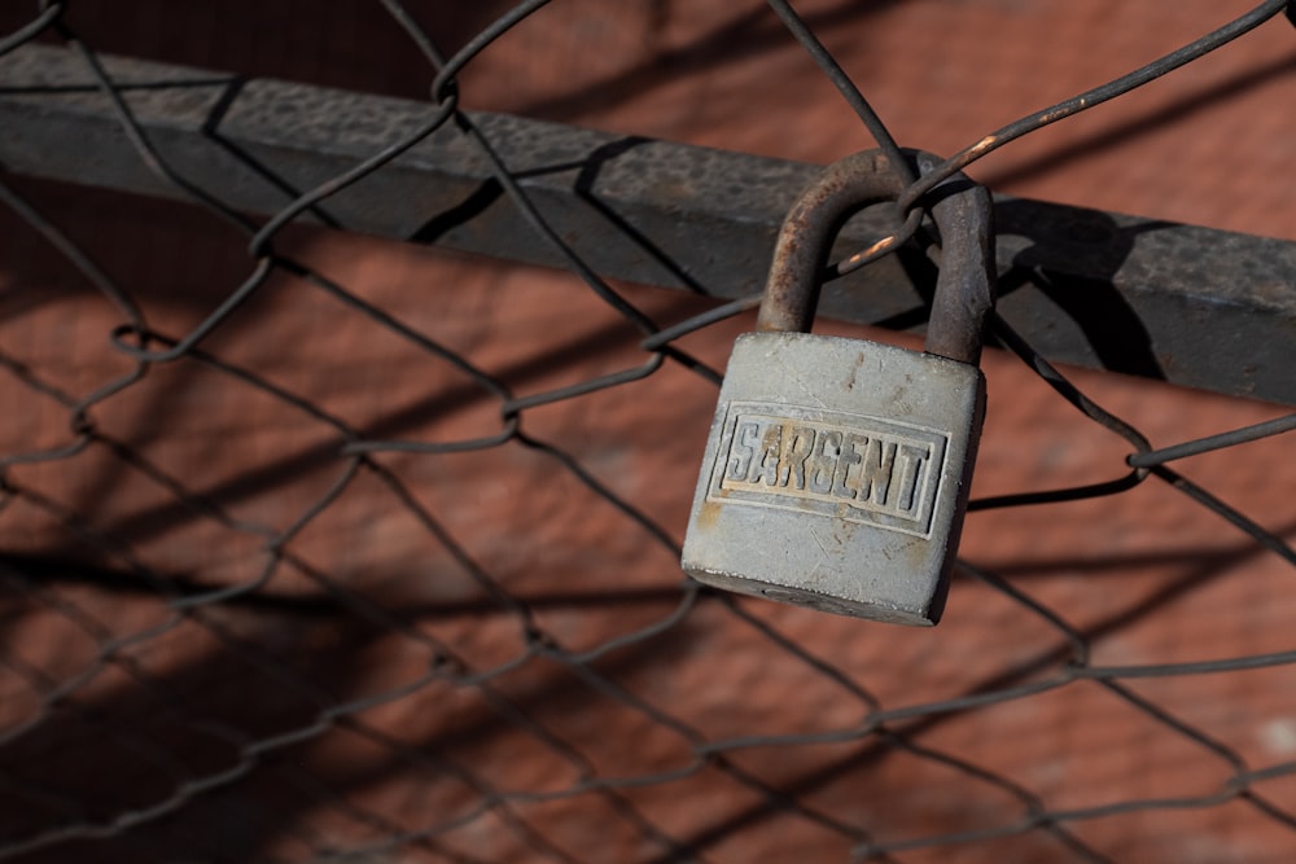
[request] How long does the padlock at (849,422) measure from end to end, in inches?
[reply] 3.0 inches
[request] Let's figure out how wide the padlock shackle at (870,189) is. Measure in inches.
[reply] 1.5 inches
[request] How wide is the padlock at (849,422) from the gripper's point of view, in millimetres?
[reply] 43 millimetres
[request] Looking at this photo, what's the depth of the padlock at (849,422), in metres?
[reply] 0.302 metres
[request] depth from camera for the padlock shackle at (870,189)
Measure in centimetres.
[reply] 31.5 centimetres
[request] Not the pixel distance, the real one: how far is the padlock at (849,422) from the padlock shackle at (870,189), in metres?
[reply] 0.043 metres
